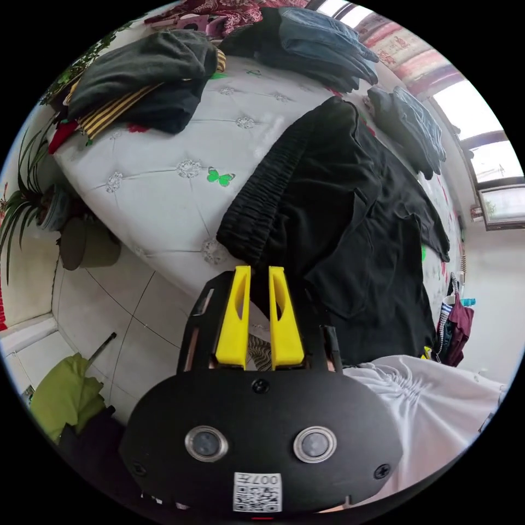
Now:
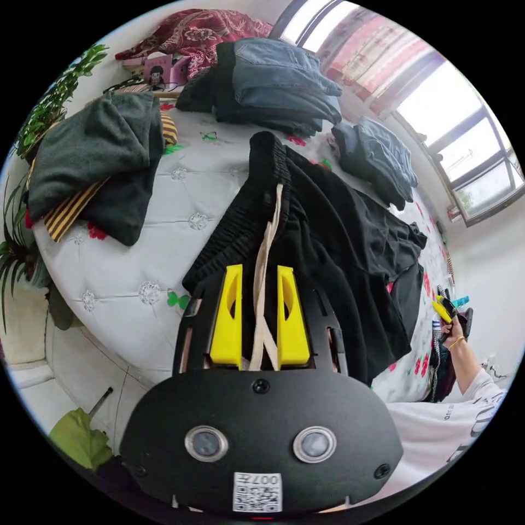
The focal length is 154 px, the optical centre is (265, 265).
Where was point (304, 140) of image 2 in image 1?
[341, 93]
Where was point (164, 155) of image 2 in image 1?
[211, 79]
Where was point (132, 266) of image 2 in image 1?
[174, 148]
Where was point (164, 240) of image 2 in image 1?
[211, 131]
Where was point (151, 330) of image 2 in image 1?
[182, 203]
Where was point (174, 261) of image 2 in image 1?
[220, 147]
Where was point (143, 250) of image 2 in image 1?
[188, 136]
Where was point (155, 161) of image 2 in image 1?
[204, 79]
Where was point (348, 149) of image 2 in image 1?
[383, 107]
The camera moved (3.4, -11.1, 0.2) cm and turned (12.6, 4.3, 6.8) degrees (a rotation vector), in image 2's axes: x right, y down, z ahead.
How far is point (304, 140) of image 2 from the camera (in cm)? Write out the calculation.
Same point in image 1: (341, 93)
Lens distortion: too large to triangulate
Estimated depth ≈ 40.8 cm
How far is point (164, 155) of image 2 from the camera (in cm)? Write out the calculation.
Same point in image 1: (211, 79)
Lens distortion: too large to triangulate
Estimated depth ≈ 23.0 cm
